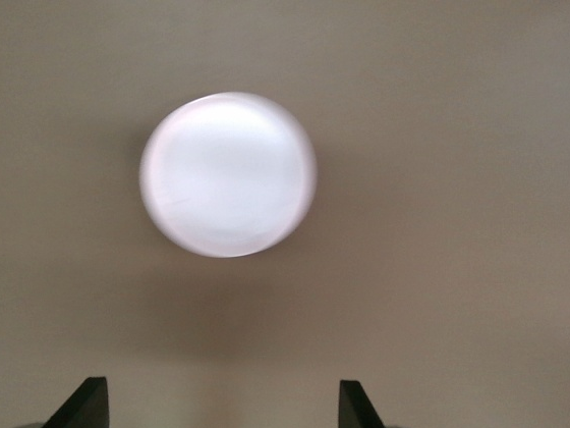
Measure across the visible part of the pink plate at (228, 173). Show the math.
Actual size ≈ 18.5 cm
Opposite edges: (228, 93), (228, 257)
Size in pixels = 257 − 93 = 164 px
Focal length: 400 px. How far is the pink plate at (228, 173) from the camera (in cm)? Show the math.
Depth = focal length × actual size ÷ size in pixels = 400 × 18.5 ÷ 164 = 45.1 cm
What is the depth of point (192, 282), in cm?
50.3
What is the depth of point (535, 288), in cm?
54.0
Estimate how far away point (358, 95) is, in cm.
43.2
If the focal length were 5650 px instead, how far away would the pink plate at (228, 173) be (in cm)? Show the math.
Depth = focal length × actual size ÷ size in pixels = 5650 × 18.5 ÷ 164 = 637.3 cm
